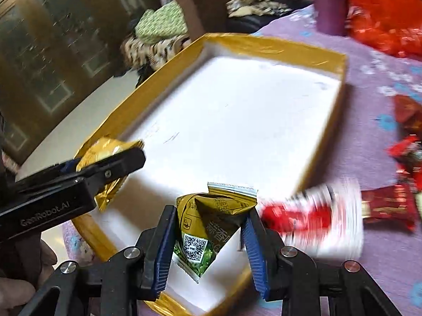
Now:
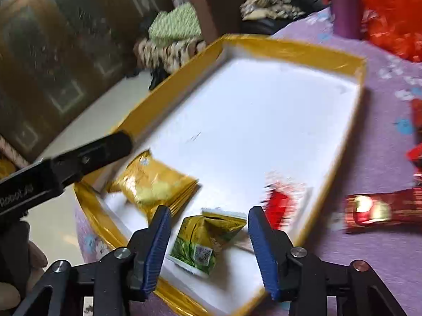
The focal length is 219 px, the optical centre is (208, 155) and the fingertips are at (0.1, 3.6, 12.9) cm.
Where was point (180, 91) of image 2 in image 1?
[160, 91]
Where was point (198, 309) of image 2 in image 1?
[176, 307]
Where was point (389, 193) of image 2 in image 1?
[368, 190]
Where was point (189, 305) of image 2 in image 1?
[167, 303]
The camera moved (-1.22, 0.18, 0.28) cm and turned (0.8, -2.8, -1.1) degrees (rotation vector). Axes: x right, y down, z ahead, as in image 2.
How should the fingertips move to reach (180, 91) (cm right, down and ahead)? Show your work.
In image 1: (160, 91)
Lens distortion: small
Without the rotation = (160, 91) rotated by (-0.8, 2.8, 1.1) degrees = (172, 94)
Shift in x = 172 - 180 = -8 px, too small to triangulate
Depth by eye: about 30.2 cm
Right of the camera: about -4.0 cm
Down from the camera: about -9.1 cm
From the fingertips = (right, down, depth) - fingertips = (-4.0, -9.1, 30.2) - (0.1, 3.6, 12.9) = (-4.1, -12.7, 17.3) cm
Between the fingers? no
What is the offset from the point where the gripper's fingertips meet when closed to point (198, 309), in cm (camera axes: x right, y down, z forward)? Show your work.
In image 1: (176, 307)
Lens distortion: too large to triangulate
Depth by eye: about 11.9 cm
Right of the camera: about -0.6 cm
Down from the camera: about 10.3 cm
From the fingertips = (right, down, depth) - fingertips = (-0.6, 10.3, 11.9) - (0.1, 3.6, 12.9) = (-0.7, 6.7, -1.0) cm
Between the fingers? no
